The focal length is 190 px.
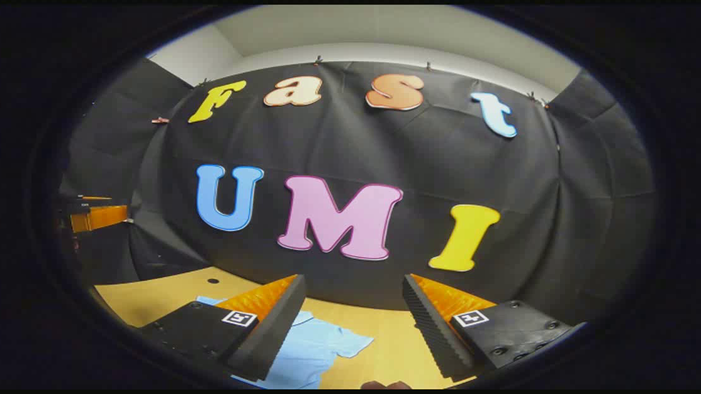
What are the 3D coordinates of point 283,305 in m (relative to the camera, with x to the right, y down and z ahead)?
(-0.040, 0.072, 0.089)

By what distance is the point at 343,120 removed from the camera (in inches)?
20.85

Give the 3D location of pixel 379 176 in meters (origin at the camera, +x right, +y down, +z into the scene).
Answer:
(0.080, -0.067, 0.532)

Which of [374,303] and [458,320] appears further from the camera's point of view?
[374,303]

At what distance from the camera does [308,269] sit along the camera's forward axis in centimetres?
61.3

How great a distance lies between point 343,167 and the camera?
540mm

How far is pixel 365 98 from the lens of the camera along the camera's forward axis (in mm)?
519

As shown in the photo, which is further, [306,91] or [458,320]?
[306,91]

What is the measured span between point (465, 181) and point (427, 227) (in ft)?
0.663

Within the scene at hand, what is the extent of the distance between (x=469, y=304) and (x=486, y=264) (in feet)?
2.180

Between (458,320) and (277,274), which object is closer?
(458,320)

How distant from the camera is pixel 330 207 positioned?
563 millimetres

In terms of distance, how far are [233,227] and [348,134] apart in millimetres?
563

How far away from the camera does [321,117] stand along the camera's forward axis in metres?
0.533

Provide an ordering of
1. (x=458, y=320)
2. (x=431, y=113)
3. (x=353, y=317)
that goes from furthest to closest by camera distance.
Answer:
1. (x=353, y=317)
2. (x=431, y=113)
3. (x=458, y=320)

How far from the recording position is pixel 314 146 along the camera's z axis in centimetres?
54.4

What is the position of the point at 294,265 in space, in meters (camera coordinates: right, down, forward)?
(-0.200, 0.273, 0.616)

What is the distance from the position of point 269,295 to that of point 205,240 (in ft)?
2.477

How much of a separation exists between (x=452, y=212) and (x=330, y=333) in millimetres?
602

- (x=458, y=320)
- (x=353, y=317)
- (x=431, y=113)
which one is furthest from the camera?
(x=353, y=317)

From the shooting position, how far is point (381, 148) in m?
0.523

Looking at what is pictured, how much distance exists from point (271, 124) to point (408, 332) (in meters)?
0.981

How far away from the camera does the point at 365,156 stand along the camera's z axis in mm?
529
